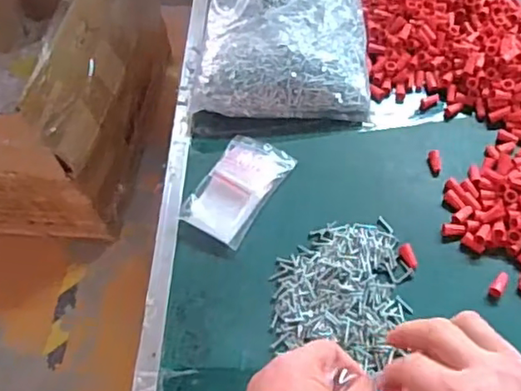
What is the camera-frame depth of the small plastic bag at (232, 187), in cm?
61.2
